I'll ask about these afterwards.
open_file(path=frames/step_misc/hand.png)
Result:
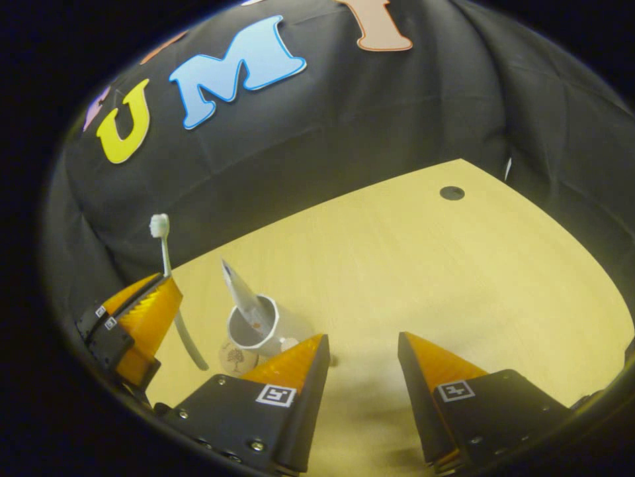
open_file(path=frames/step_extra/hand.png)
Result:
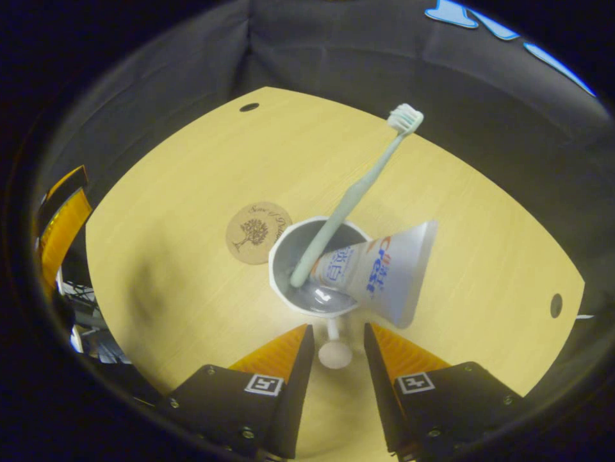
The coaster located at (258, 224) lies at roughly 27.8 centimeters from the camera.
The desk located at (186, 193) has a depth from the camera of 33.3 centimeters.
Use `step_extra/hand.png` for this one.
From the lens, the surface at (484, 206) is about 25.2 centimeters away.
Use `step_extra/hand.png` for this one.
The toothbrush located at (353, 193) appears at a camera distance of 13.3 centimeters.
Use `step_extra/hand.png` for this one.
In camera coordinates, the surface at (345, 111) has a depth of 40.1 centimeters.
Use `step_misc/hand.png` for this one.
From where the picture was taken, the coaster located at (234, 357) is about 29.2 centimeters away.
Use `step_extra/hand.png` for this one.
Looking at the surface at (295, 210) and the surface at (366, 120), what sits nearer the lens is the surface at (295, 210).
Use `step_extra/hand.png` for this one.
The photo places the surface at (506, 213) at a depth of 23.8 centimeters.
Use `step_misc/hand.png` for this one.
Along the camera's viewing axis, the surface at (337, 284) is 33.8 centimeters out.
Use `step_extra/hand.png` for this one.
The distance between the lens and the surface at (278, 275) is 15.6 centimeters.
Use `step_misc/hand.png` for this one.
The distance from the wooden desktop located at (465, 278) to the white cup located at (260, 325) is 29.2 centimeters.
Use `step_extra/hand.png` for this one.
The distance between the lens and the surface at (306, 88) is 47.5 centimeters.
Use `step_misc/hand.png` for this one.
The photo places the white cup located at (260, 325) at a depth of 23.6 centimeters.
